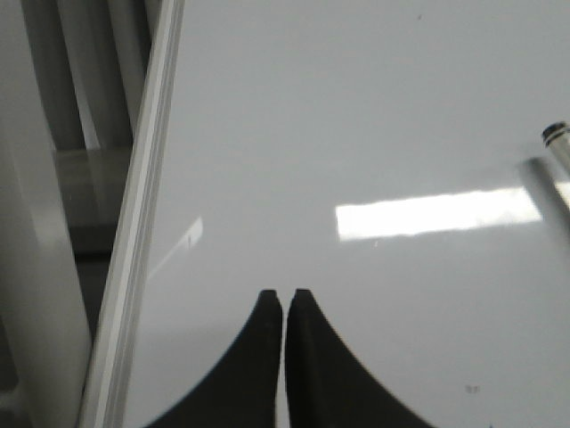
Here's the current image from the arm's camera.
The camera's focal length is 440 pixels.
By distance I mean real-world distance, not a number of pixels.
Tell me the distance between the spot at pixel (435, 382) and the spot at pixel (260, 50). Reply in plain English.
=> A string stretched from the spot at pixel (435, 382) to the spot at pixel (260, 50) would measure 24.4 cm.
Is the camera closer to the spot at pixel (177, 160) than to the spot at pixel (354, 277)?
=> Nope.
Which one is closer up, the spot at pixel (235, 221) or the spot at pixel (435, 382)? Reply in plain English.
=> Of the two, the spot at pixel (235, 221) and the spot at pixel (435, 382), the one nearest the camera is the spot at pixel (435, 382).
Where along the depth axis is the spot at pixel (254, 220), counting from the camera? Reply in plain English.
=> Measured from the camera, the spot at pixel (254, 220) is 25.5 cm away.
Need to know the nearer one: the spot at pixel (260, 50) or the spot at pixel (256, 209). Reply in plain English.
=> Of the spot at pixel (260, 50) and the spot at pixel (256, 209), the shallower in depth is the spot at pixel (256, 209).
Distance of the spot at pixel (235, 221) relative to the spot at pixel (177, 160)? Reply in plain English.
=> Going straight from the spot at pixel (177, 160) to the spot at pixel (235, 221) covers 6.1 cm.
If you measured straight from the spot at pixel (256, 209) to the spot at pixel (254, 220) with a ruler, what would you get? Reply in plain English.
=> The spot at pixel (254, 220) lies at a distance from the spot at pixel (256, 209) of about 0.7 cm.
